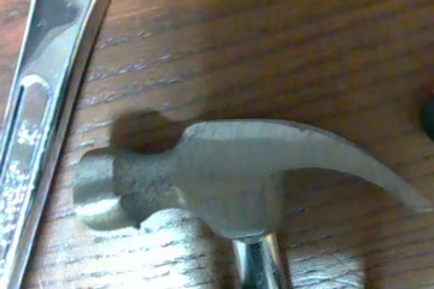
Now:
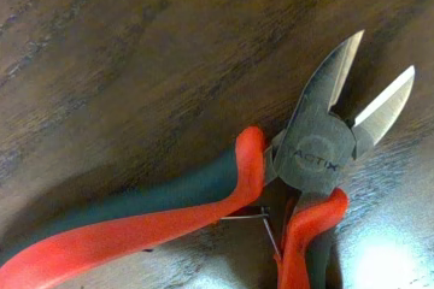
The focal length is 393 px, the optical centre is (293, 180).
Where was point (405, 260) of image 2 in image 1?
out of view
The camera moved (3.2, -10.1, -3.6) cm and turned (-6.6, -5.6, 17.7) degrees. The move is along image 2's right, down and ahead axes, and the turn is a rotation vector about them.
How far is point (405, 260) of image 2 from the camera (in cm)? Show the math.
Match in image 1: out of view, so can't triangulate
Depth ≈ 9.0 cm
